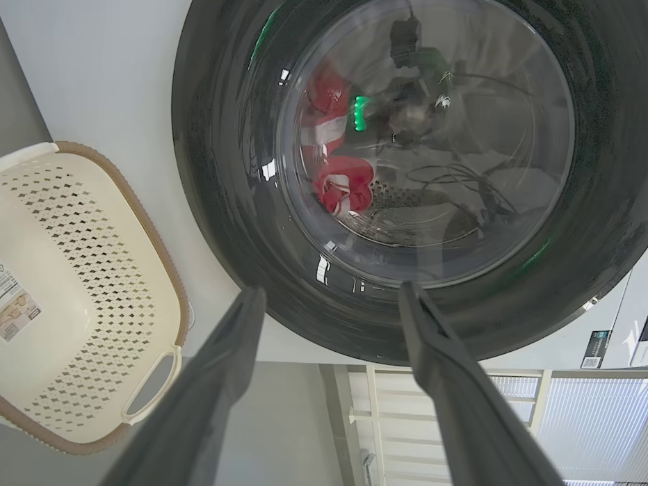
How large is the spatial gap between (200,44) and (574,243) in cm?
38.9

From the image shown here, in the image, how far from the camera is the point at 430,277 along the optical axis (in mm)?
387

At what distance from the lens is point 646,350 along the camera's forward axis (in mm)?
393

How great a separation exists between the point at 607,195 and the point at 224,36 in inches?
14.27

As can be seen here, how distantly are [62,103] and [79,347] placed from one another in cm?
30.1

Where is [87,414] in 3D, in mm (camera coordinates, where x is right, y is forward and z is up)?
(-249, 364, -181)

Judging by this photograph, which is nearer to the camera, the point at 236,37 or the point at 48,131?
the point at 236,37

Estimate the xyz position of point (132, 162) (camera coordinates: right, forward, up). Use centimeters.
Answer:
(-22.3, 40.1, 9.4)

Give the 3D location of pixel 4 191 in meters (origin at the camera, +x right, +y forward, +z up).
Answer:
(-0.348, 0.370, 0.056)

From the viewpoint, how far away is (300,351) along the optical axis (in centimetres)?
49.3

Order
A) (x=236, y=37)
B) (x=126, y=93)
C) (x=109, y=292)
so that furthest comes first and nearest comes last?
(x=109, y=292) > (x=126, y=93) > (x=236, y=37)

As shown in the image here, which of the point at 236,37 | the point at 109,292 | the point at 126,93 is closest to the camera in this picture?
the point at 236,37

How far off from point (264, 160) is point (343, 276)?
0.510 feet

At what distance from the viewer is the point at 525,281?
34.3cm

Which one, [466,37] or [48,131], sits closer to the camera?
[466,37]

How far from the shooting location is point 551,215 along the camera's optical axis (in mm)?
319

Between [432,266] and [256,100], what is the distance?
0.261 metres

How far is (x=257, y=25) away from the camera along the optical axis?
28.0 cm

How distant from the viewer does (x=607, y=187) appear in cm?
28.2

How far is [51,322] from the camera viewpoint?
42.8 cm

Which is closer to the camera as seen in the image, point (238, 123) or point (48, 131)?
point (238, 123)

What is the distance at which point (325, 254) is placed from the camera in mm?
402

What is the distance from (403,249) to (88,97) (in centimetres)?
39.7
